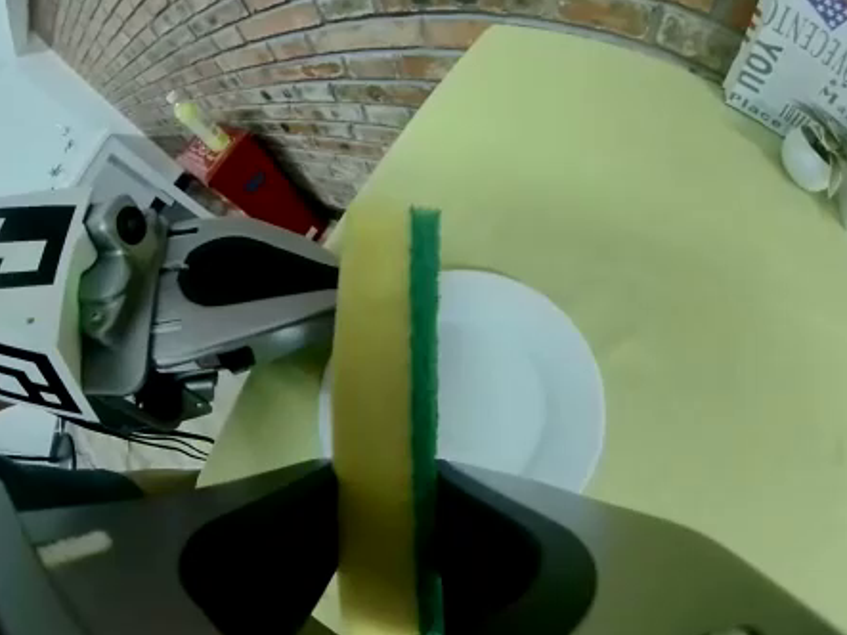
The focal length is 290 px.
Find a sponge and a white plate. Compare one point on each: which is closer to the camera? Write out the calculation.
Sponge: pixel (385, 345), depth ≈ 9.5 cm
White plate: pixel (521, 389), depth ≈ 14.6 cm
Comparison: 9.5 < 14.6
Closer to the camera: sponge
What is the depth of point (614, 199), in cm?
16.3
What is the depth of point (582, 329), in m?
0.15
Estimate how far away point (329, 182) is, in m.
0.92
